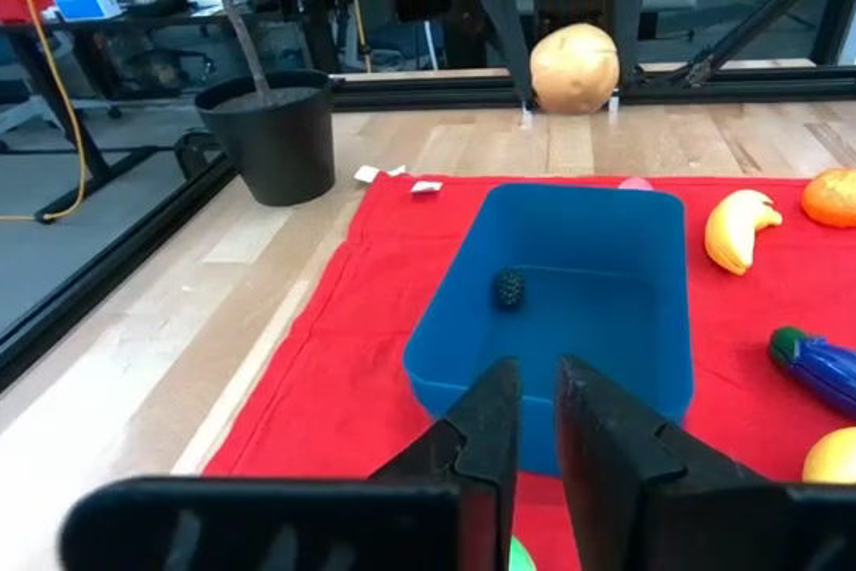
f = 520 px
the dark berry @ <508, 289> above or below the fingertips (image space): above
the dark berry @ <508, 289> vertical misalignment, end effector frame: down: 6 cm
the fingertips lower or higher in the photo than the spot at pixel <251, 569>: higher
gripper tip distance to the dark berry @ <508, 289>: 24 cm
